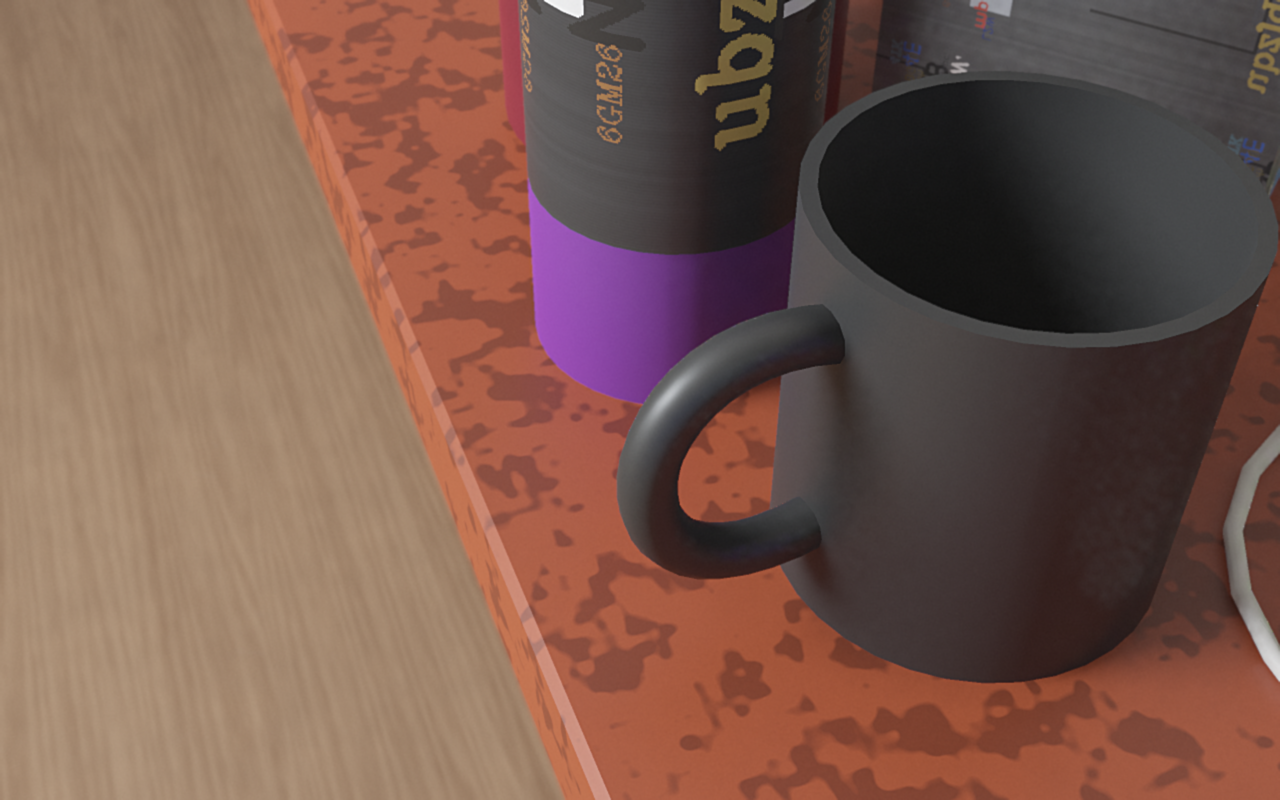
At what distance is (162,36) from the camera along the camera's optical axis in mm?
1823

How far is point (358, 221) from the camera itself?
37.5 centimetres

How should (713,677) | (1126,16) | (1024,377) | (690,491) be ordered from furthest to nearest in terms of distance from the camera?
(1126,16) → (690,491) → (713,677) → (1024,377)

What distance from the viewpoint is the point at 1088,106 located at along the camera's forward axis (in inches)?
10.70

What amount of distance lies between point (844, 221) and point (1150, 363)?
7.1cm

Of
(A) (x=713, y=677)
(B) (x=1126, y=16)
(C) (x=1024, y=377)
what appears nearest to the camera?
(C) (x=1024, y=377)

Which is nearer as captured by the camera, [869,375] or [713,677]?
[869,375]

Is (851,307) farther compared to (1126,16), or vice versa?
(1126,16)

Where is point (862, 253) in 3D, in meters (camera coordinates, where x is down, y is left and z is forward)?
(-0.027, -0.042, 0.290)

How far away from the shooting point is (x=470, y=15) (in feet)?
1.463

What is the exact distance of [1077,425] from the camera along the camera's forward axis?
0.757 feet

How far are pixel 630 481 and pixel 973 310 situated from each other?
100 millimetres

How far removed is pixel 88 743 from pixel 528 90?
0.936 m

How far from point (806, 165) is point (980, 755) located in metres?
0.104

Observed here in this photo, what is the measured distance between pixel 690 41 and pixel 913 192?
0.052 metres

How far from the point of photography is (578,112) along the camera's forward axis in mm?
284

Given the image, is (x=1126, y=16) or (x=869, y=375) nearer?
(x=869, y=375)

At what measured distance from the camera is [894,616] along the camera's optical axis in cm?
26.9

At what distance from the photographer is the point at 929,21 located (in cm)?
37.5

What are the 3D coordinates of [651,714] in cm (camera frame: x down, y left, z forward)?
(5.5, -0.2, 26.8)

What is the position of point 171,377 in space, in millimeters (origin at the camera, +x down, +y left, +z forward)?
(-20, 419, 1385)

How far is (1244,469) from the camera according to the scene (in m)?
0.309

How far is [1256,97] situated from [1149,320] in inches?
3.56
